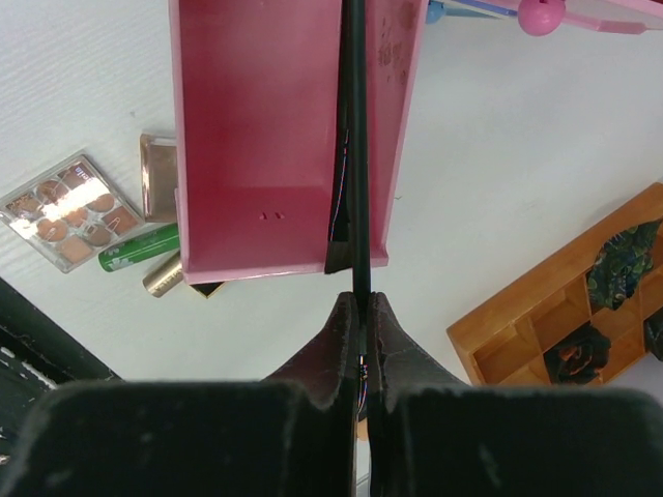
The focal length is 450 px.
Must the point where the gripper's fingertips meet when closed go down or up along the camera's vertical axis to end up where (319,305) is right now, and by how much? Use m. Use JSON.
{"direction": "down", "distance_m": 0.042}

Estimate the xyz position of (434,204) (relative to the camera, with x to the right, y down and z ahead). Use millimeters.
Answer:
(107, -45, 455)

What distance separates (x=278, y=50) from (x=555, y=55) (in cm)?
35.0

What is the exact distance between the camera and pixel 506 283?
54.1 centimetres

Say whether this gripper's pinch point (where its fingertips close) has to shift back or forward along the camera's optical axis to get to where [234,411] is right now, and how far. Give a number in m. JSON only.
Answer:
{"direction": "back", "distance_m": 0.116}

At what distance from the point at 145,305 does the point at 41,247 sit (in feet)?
0.298

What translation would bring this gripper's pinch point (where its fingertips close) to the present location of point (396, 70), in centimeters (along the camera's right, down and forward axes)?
(1.2, -7.9, 0.4)

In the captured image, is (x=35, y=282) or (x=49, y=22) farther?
(x=35, y=282)

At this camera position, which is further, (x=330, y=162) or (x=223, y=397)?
(x=330, y=162)

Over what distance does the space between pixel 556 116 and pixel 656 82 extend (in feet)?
0.461

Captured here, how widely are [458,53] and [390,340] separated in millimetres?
365

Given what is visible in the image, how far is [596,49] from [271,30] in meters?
0.398

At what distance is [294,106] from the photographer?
20.6 cm

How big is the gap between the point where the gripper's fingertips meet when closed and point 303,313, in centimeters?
31.8

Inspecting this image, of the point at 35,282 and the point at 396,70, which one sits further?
the point at 35,282

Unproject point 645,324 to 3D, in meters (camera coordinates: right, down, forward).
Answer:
(0.454, 0.110, 0.607)

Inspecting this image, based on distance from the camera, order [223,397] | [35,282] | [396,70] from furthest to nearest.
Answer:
[35,282], [396,70], [223,397]

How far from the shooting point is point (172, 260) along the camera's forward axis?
0.380m

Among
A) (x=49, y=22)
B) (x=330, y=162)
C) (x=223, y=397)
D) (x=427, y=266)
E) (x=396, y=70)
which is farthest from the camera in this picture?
(x=427, y=266)

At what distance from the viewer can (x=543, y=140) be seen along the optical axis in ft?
1.520

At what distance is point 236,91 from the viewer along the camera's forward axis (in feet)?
0.640

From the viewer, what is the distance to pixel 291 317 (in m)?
0.460

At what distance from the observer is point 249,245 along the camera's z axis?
0.170 metres

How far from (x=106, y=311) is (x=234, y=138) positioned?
26.3cm

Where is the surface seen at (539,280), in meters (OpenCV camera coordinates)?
(0.254, 0.039, 0.527)

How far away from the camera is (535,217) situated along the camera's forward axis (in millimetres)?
509

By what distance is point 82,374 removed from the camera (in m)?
0.424
